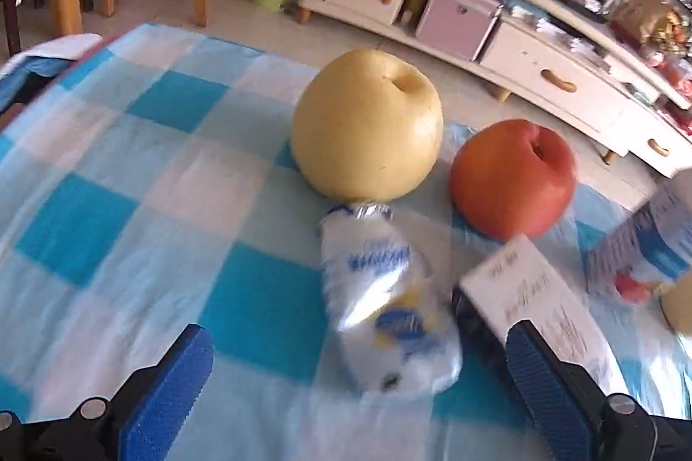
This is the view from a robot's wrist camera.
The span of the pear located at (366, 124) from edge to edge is 7.3 cm.
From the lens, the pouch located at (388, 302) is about 16.2 cm away.
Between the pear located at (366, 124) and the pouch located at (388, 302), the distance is 7.8 cm.
